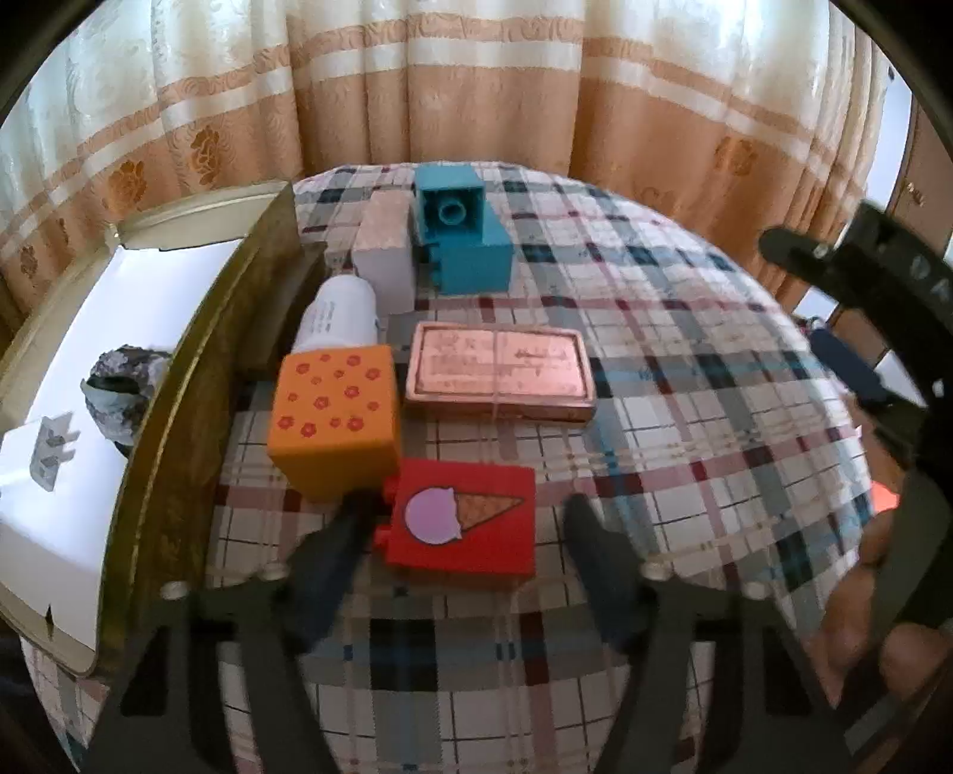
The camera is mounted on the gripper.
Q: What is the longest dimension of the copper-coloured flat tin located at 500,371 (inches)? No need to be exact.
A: ~3 inches.
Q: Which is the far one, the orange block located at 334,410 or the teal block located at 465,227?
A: The teal block.
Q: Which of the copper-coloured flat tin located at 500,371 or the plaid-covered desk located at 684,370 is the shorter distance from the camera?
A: The copper-coloured flat tin.
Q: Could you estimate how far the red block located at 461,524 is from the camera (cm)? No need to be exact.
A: ~10 centimetres.
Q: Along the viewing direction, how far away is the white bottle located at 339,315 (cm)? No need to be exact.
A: ~13 centimetres.
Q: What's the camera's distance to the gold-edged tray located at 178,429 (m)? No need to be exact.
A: ~0.10 metres.
